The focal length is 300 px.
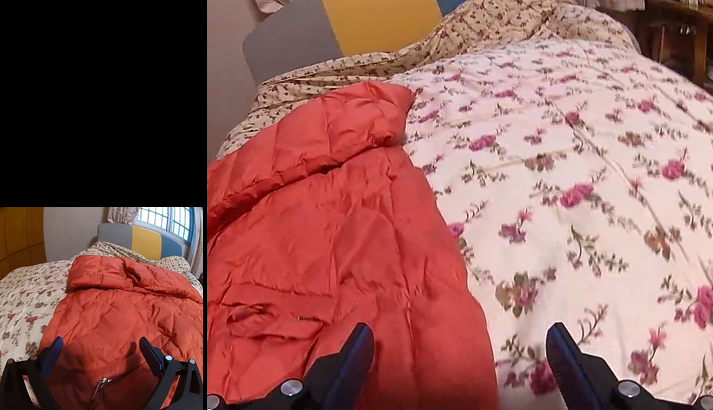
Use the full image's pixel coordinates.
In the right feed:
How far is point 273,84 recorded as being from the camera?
3.163 feet

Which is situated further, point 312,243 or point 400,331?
point 312,243

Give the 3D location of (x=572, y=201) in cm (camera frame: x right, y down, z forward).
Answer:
(8.3, -0.4, 21.5)

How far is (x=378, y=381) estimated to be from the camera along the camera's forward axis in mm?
127

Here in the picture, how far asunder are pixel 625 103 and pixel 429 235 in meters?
0.277

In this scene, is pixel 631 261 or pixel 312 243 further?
pixel 312 243

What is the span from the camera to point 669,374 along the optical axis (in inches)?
4.31

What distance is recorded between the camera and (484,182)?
0.843 ft

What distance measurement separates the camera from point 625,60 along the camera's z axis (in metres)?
0.407

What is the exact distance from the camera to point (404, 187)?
248 millimetres

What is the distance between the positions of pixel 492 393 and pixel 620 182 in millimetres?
183

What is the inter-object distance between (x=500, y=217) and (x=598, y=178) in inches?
3.46

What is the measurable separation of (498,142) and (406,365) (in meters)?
0.228

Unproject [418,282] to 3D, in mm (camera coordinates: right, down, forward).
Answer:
(-25, 46, 175)

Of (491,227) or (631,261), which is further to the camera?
(491,227)

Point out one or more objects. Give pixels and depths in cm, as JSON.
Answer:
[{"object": "bed", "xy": [631, 159], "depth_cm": 23.5}]

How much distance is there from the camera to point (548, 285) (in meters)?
0.169

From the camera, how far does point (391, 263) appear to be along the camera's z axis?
18.7 centimetres
